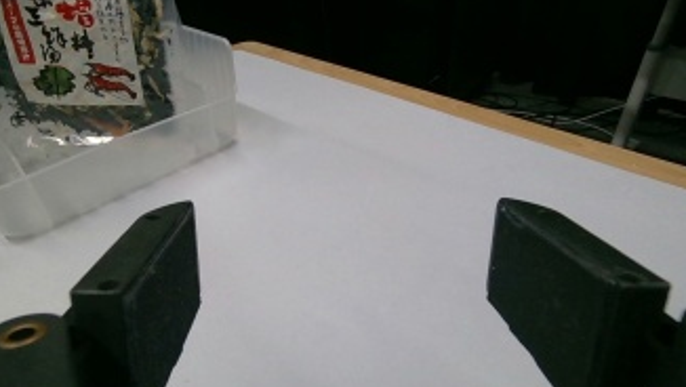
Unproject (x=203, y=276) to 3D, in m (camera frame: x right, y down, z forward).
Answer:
(-0.091, 0.054, 0.289)

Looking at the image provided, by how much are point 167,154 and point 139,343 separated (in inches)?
13.20

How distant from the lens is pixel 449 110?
510mm

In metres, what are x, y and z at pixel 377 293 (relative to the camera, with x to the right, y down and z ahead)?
(0.021, 0.061, 0.279)

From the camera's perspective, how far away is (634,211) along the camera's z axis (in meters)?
0.345

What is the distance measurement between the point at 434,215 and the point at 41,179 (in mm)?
279

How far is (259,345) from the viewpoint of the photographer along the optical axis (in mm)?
247

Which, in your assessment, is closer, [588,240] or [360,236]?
[588,240]

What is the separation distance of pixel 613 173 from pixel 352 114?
238 millimetres

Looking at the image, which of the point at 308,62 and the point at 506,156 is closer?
the point at 506,156

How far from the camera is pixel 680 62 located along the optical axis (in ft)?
4.753

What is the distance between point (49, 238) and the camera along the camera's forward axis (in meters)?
0.319

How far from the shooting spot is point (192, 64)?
0.443 metres

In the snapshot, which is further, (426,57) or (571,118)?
(571,118)

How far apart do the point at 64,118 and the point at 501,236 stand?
0.404 meters

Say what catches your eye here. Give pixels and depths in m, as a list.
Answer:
- tub [104,156]: 0.329 m

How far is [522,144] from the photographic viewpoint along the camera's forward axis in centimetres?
42.5

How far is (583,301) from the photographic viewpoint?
0.074 m
